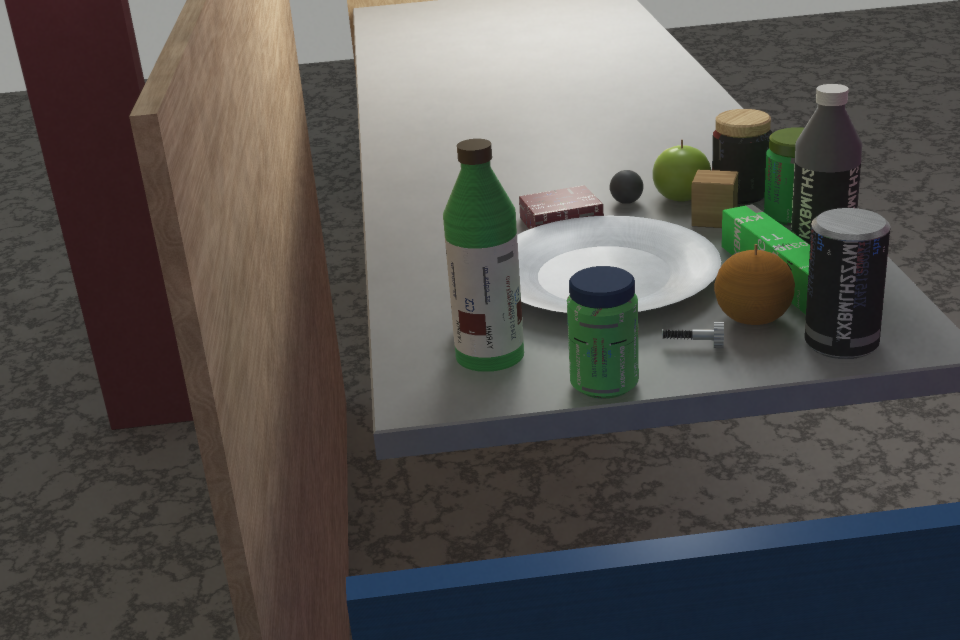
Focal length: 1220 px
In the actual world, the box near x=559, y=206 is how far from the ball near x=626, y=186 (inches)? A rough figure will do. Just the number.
4

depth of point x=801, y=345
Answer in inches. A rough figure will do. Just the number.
44

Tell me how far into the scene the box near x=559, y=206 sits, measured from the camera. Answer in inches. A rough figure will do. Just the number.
54

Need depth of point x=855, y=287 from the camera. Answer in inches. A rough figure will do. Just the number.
41

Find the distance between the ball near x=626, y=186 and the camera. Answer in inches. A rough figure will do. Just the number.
56

